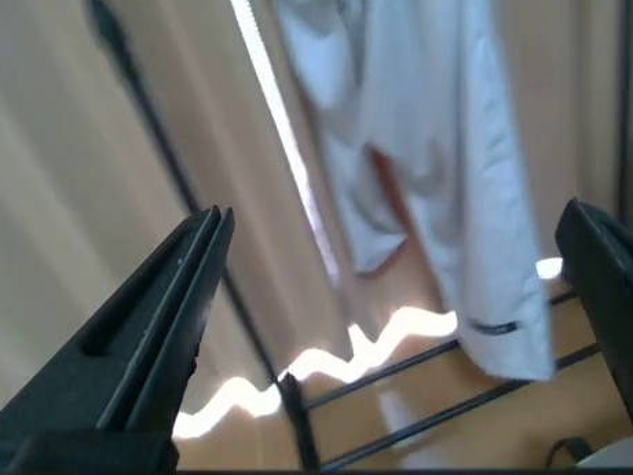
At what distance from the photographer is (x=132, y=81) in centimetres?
71.9

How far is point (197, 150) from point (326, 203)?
26.3cm

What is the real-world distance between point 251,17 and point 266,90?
0.117 meters

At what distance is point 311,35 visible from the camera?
0.712m

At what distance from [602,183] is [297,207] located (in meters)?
0.696

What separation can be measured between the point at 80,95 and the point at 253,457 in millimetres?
761

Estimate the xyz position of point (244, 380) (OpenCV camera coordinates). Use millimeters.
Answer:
(-166, 331, 1055)

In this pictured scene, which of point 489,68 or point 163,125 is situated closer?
point 489,68

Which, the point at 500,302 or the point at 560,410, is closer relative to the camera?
the point at 500,302

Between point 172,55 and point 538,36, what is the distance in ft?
2.156

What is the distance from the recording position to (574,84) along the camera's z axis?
86.2 cm

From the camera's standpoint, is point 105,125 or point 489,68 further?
point 105,125

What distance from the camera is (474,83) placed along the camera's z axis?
454mm

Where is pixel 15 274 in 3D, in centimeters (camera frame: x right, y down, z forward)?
(-53.5, 6.7, 85.0)

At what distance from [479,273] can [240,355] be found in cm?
61.4

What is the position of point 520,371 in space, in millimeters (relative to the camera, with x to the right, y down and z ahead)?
(288, 189, 609)

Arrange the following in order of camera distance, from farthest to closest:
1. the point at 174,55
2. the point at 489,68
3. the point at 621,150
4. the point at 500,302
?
the point at 621,150 → the point at 174,55 → the point at 500,302 → the point at 489,68

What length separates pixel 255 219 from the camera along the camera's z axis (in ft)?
2.917

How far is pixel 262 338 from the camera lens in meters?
1.005

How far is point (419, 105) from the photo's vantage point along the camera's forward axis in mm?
534

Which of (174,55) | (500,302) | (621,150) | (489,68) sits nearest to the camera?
(489,68)

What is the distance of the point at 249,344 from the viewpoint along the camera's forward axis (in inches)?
40.00

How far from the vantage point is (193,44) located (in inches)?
29.42
